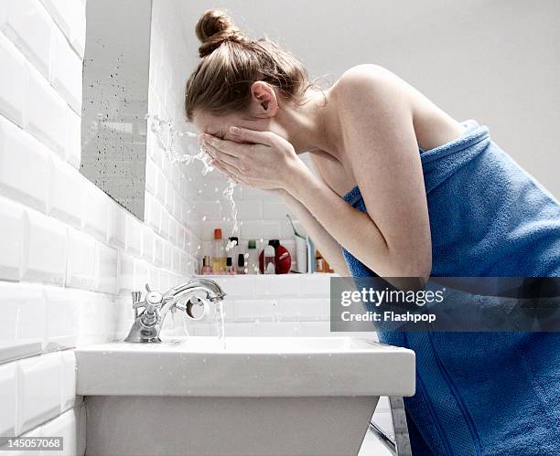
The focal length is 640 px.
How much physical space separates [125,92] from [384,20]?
1.69 m

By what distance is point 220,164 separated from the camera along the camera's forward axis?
1220 millimetres

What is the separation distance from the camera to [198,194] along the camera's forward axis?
2.82m

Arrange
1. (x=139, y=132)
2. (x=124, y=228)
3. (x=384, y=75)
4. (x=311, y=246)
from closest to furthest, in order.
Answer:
1. (x=384, y=75)
2. (x=124, y=228)
3. (x=139, y=132)
4. (x=311, y=246)

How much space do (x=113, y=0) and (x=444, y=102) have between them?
77.6 inches

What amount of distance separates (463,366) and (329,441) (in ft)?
0.78

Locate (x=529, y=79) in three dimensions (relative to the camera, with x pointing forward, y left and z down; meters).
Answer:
(2.83, -1.11, -0.66)

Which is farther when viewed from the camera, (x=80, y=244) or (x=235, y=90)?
(x=235, y=90)

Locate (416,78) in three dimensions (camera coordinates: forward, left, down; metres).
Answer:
(2.87, -0.62, -0.68)

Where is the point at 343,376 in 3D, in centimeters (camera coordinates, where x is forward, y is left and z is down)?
(81, -8, 19)

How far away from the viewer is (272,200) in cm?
292

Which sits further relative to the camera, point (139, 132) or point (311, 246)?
point (311, 246)

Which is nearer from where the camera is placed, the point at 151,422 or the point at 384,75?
the point at 151,422

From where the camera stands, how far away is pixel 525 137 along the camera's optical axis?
2.81 metres

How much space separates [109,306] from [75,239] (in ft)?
0.93

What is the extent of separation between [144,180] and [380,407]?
1.44 meters

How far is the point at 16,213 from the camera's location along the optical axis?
65 centimetres

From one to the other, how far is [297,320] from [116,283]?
157cm

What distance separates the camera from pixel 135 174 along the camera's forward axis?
1457 millimetres

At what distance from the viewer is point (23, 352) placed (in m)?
0.66

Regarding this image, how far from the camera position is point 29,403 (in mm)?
676

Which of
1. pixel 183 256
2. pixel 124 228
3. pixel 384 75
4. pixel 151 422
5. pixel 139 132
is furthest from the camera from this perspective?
pixel 183 256

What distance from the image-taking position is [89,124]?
1.02 meters
